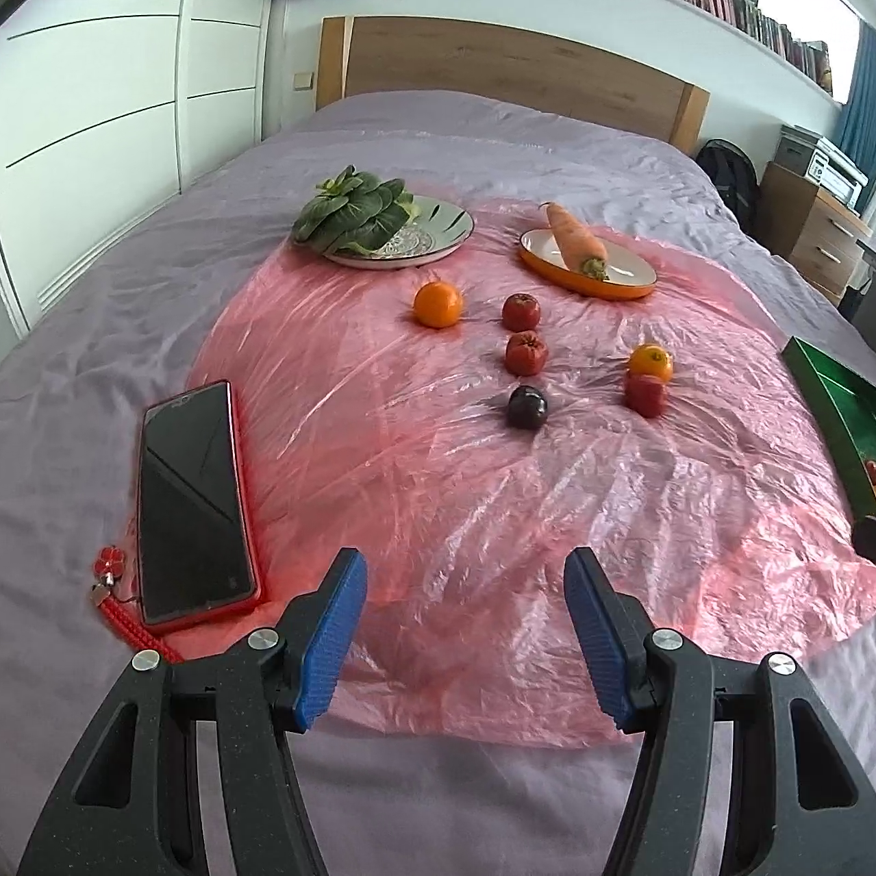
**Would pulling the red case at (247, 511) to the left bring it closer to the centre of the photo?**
no

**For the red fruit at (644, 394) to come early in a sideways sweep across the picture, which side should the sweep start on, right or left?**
right

